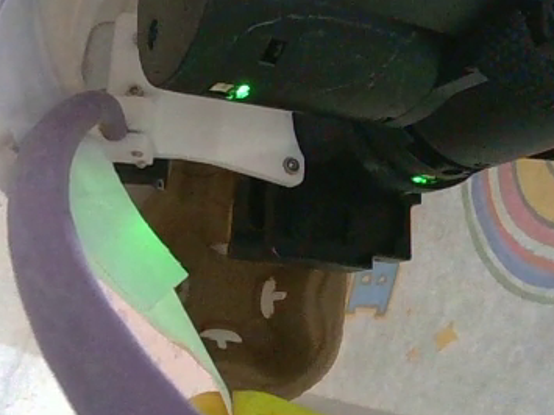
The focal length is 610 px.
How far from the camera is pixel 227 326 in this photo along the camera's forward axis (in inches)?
10.91

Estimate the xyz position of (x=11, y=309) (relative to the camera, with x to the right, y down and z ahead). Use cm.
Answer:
(-13.5, 5.2, 30.3)

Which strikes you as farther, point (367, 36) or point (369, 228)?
point (369, 228)

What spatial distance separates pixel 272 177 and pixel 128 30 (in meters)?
0.067

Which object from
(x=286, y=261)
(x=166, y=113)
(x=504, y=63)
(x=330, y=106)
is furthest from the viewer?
(x=286, y=261)

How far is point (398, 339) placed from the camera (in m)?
0.403

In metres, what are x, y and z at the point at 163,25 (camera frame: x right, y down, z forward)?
(-0.023, -0.037, 0.121)

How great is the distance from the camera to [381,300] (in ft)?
1.293

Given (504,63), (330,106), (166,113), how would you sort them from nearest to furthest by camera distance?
(504,63), (330,106), (166,113)

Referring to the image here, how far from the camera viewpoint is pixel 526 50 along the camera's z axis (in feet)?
0.335

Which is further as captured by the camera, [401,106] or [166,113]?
[166,113]

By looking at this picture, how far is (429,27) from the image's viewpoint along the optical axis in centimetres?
10.6

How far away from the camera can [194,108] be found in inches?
7.74

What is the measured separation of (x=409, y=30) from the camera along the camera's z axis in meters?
0.107

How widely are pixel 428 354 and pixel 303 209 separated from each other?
23.5 cm

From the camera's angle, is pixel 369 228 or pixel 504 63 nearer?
pixel 504 63

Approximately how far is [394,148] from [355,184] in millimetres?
39

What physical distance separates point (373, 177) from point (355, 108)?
81 millimetres

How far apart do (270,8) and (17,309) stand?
257 millimetres

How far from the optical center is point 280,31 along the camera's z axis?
0.346 feet

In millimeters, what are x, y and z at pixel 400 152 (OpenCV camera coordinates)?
(37, -17, 187)

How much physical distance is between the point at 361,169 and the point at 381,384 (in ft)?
0.742

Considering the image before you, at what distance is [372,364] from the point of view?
1.293 ft
